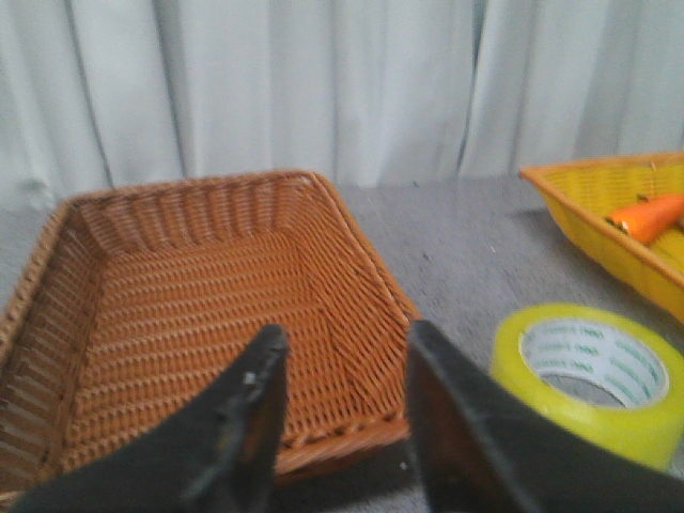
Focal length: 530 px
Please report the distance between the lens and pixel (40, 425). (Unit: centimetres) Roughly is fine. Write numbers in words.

twenty-nine centimetres

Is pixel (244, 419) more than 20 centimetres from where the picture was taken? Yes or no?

no

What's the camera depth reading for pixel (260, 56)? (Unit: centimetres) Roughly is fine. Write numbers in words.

fifty-six centimetres

